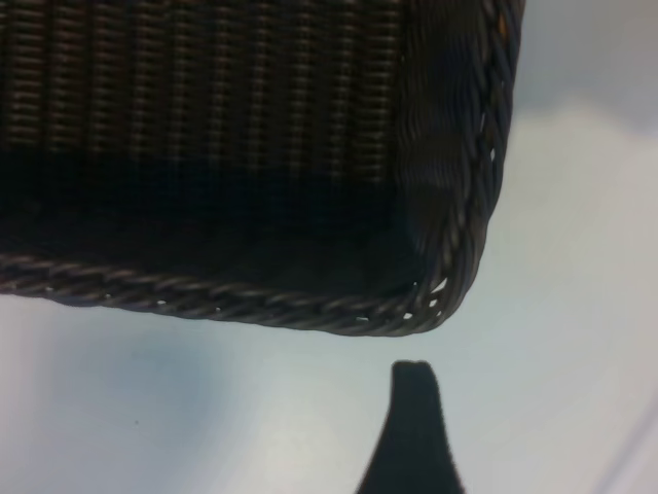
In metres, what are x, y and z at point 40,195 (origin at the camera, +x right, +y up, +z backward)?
(-0.148, 0.021, -0.272)

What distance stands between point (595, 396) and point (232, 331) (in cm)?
21.0

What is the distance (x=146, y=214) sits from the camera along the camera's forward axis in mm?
273

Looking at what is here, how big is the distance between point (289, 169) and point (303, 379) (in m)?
0.12

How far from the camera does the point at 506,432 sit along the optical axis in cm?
30.3

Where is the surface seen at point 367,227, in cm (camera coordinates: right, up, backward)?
(1.9, 0.4, -27.2)

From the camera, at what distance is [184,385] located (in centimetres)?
30.9

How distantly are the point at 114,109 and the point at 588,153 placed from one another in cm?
25.5

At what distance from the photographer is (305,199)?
275 mm

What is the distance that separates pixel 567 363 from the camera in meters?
0.30

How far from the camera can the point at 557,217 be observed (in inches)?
11.73

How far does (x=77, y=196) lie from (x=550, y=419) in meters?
0.28

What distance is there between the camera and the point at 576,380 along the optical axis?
0.991 ft

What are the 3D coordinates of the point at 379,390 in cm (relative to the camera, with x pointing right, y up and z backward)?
(2.8, -8.8, -30.3)

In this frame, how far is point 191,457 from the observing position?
31.0 centimetres

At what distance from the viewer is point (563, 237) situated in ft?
0.98

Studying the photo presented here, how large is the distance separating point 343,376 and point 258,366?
0.163 feet

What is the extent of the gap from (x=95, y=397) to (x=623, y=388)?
0.998 ft
